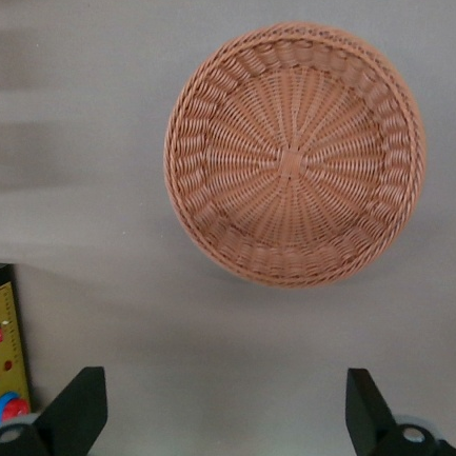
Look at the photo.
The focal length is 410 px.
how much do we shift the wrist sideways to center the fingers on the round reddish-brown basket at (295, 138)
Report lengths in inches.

right by 2.2

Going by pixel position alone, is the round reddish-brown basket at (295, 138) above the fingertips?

yes

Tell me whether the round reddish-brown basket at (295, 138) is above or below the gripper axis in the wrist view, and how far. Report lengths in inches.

up by 4.8

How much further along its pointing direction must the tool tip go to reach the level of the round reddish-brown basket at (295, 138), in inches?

13.8

